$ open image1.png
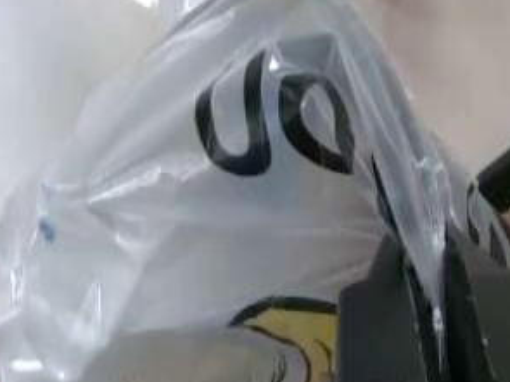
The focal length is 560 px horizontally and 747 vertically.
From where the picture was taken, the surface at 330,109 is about 143 mm away.
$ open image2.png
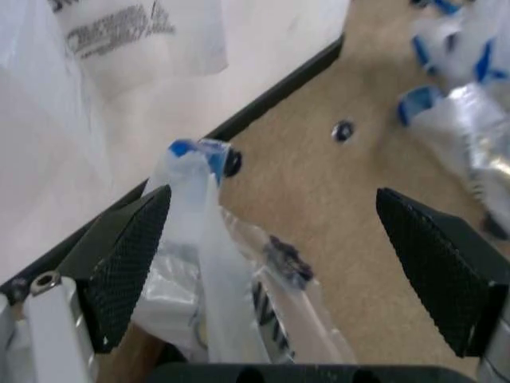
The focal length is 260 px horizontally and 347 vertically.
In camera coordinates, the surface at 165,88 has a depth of 411 mm.
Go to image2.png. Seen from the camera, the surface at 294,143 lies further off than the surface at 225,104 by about 81 mm.
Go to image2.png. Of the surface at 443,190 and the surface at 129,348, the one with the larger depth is the surface at 443,190.
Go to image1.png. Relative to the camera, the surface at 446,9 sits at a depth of 444 mm.
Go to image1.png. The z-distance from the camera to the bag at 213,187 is 161 mm.
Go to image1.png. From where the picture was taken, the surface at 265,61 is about 151 mm away.
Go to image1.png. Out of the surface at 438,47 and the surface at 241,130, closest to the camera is the surface at 241,130.
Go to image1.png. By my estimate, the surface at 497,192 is 537 mm from the camera.
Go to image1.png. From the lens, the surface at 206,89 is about 162 mm away.
